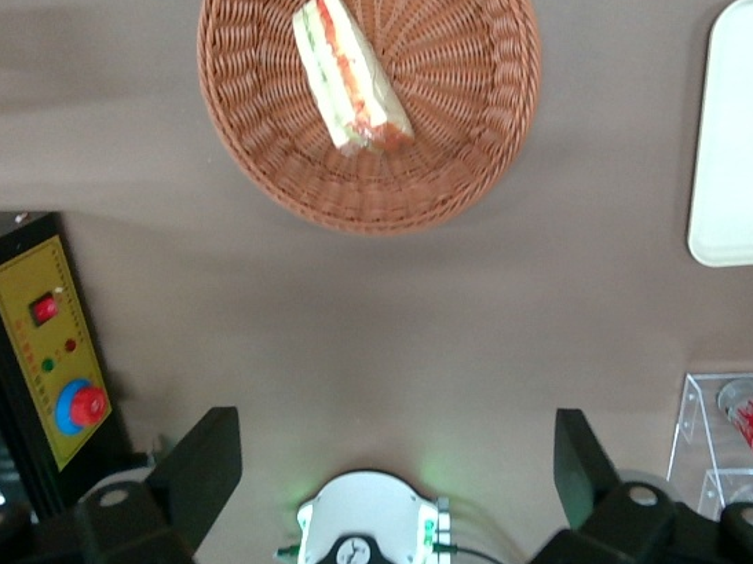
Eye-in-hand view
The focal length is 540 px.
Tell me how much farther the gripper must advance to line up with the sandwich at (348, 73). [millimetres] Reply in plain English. That'd be 280 millimeters.
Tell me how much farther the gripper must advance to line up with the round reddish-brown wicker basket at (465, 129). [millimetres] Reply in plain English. That'd be 373 millimeters.
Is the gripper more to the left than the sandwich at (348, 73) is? no
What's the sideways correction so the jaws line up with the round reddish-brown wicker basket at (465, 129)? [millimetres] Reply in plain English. About 38 millimeters right.
